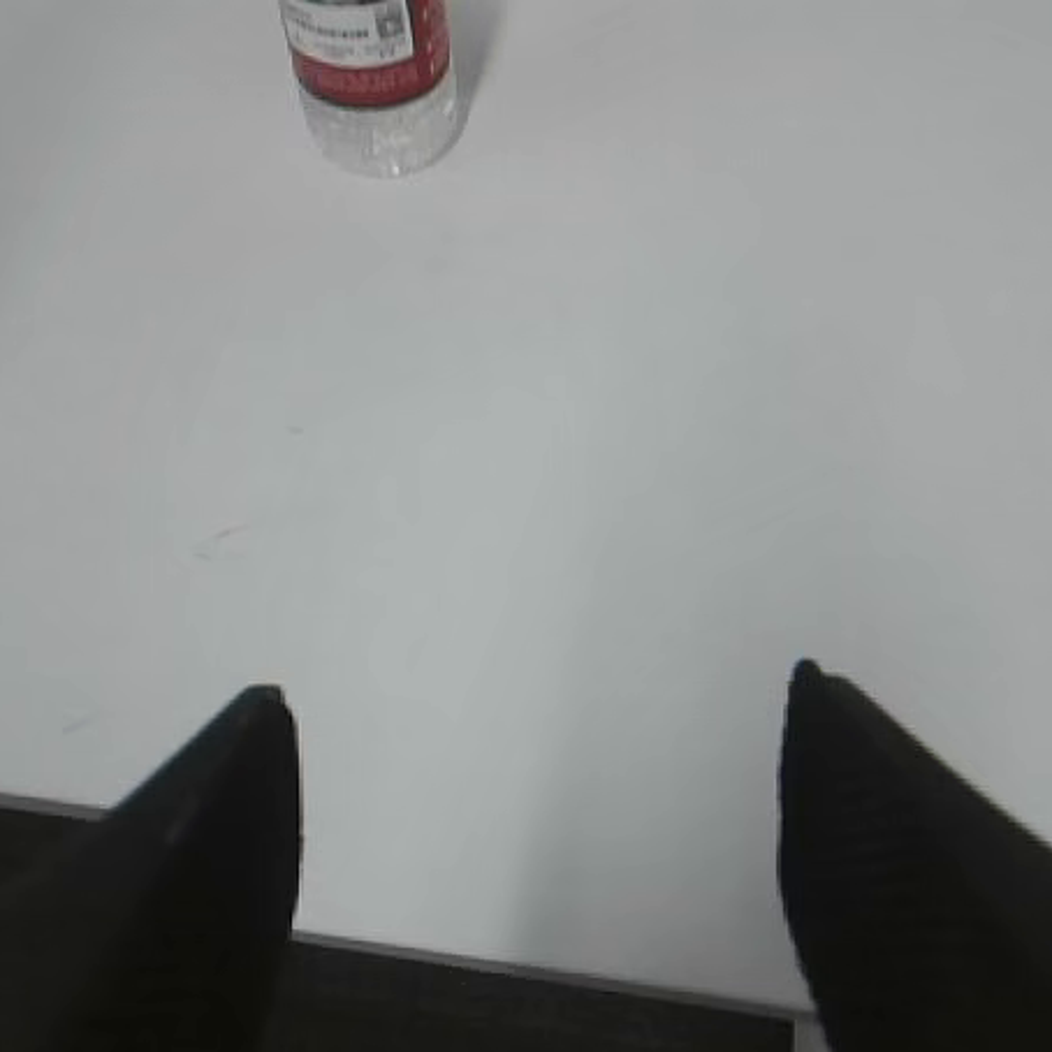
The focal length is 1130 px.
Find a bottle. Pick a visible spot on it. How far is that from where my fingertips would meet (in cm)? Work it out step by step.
Where the fingertips would meet: at (538, 753), depth ≈ 12.1 cm
Bottle: at (371, 59), depth ≈ 42.7 cm
Ahead = object depth − fingertip depth = 42.7 − 12.1 = 30.6 cm
Right of the fingertips ≈ -6.5 cm
Down from the fingertips ≈ -19.6 cm
Total distance = √(ahead² + right² + down²) = √(30.6² + (-6.5)² + (-19.6)²) = 36.9 cm
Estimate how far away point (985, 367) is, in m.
0.410
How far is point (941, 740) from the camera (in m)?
0.336
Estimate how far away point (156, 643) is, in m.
0.358
